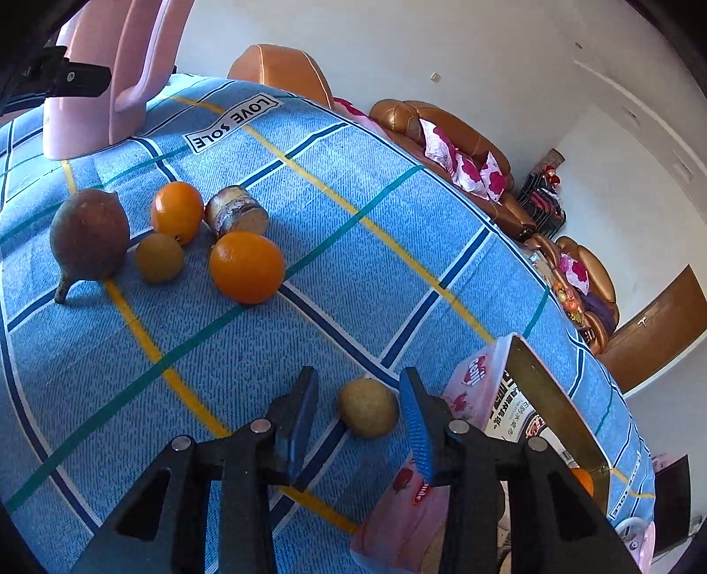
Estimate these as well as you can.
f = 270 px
Looking at this photo, what's the depth of the surface at (392, 213)? I need it in cm. No need to be exact.
~19 centimeters
The surface at (294, 317) further away than the surface at (456, 413)? Reply YES or NO.
YES
Give the depth of the surface at (553, 299) relative to the camera. I need it in cm. No need to be exact.
~20 centimeters
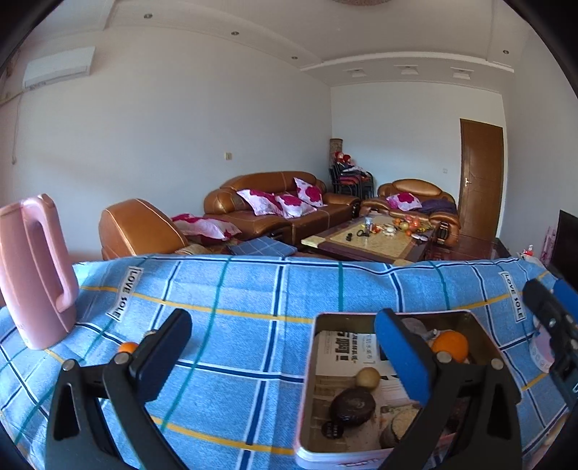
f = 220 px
Looking at this photo, what's the depth of the surface at (343, 95)? I need it in cm. No need to be exact.
~365 centimeters
The surface at (385, 258) further away than the surface at (208, 96)? Reply YES or NO.
NO
Give the depth of the surface at (417, 245) relative to the camera. I need it in cm. No need to be exact.
~141 centimeters
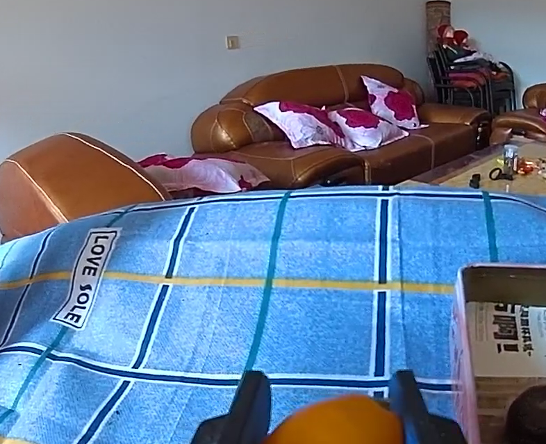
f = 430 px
Looking at this photo, what's the depth of the surface at (485, 370)? I need it in cm. No need to be exact.
~21 centimeters
The surface at (241, 217) further away than the surface at (410, 155)? Reply YES or NO.
NO
Give the depth of the surface at (25, 86) relative to the camera. I need it in cm. No need to be exact.
~184 centimeters
